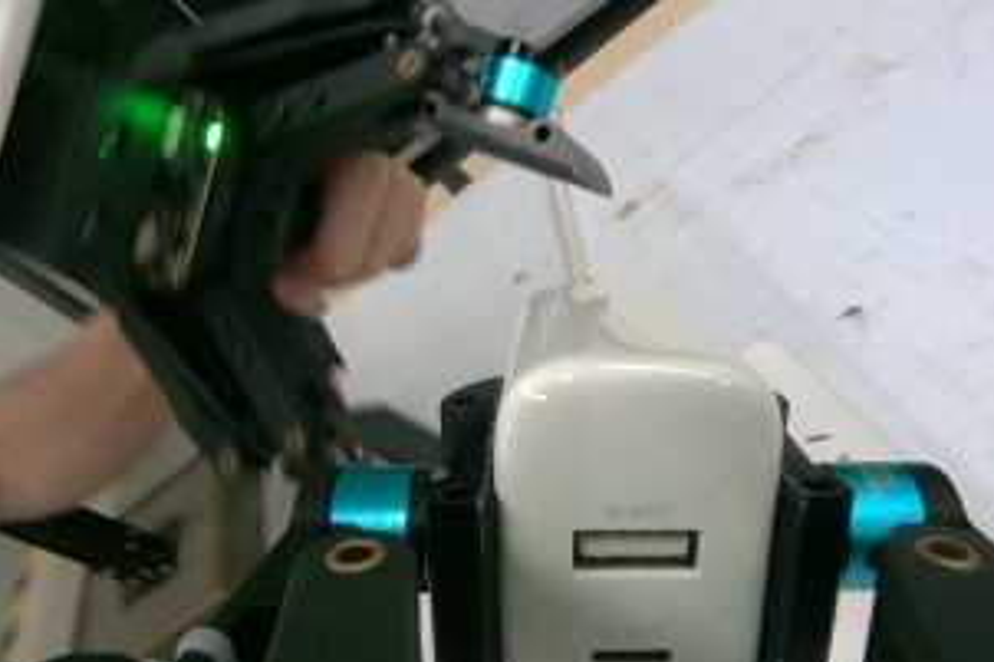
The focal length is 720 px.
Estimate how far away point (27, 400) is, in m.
0.34
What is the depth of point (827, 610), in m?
0.08
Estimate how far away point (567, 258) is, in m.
0.44
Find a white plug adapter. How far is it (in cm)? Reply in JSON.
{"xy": [636, 429], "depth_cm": 7.4}
